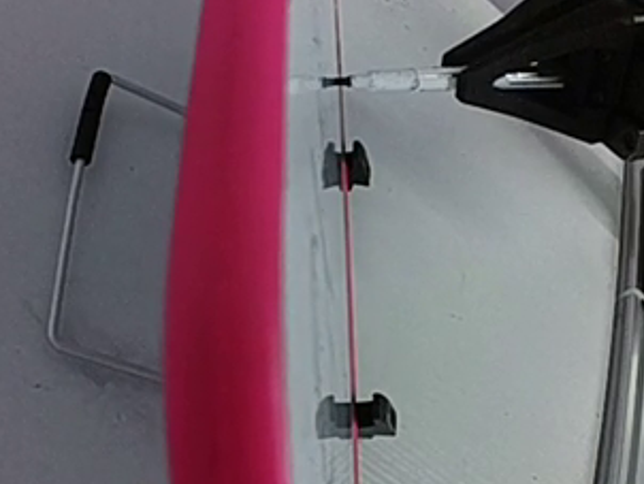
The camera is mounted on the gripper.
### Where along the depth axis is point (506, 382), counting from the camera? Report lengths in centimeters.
43.9

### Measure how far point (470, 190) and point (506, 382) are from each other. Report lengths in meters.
0.148

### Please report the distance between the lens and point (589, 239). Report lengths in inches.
23.1

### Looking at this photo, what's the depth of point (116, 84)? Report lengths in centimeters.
37.8

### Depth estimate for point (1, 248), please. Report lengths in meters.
0.299

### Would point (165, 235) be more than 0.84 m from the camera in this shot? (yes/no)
No

